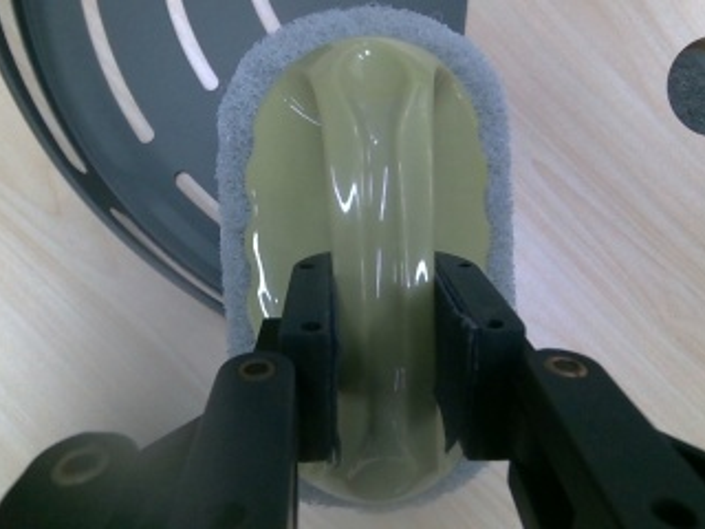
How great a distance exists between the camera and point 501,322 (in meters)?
0.077

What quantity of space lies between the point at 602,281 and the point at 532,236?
0.135ft

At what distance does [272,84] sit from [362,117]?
3.0 centimetres

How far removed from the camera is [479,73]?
0.121 metres

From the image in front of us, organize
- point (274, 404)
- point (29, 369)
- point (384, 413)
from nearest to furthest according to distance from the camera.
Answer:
point (274, 404), point (384, 413), point (29, 369)

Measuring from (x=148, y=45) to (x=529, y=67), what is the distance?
18.6 centimetres

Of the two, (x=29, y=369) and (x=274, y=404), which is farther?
(x=29, y=369)

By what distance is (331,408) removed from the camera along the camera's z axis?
79 mm

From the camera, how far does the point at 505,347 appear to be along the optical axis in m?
0.076

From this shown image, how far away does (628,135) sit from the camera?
9.33 inches

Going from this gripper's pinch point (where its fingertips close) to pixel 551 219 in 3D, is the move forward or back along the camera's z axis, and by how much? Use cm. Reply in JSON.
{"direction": "forward", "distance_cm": 12.5}

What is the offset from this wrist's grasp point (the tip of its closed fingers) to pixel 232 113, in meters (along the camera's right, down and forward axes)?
(-0.035, -0.043, 0.003)

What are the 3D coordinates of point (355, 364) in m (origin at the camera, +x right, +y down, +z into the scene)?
(0.001, 0.019, 0.092)

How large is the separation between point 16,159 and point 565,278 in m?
0.277

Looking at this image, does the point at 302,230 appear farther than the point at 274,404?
Yes

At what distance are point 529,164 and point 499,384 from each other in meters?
0.185

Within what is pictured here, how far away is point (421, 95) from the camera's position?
0.094 meters

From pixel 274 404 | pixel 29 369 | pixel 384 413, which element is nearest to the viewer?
pixel 274 404

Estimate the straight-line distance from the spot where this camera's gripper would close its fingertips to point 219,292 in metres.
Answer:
0.138

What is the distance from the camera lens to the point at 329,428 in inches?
3.12

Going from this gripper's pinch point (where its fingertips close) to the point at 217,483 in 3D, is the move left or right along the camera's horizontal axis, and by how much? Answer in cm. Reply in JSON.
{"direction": "left", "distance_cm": 2.0}

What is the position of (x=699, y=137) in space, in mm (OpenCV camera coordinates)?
(170, -62, 238)

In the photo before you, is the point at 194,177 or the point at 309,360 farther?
the point at 194,177

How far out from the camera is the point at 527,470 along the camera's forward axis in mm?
73

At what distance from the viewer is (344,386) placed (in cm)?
9.3

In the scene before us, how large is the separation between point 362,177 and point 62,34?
8.60 inches

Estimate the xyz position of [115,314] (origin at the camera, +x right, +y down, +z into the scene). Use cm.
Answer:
(-11.7, 2.4, 23.2)
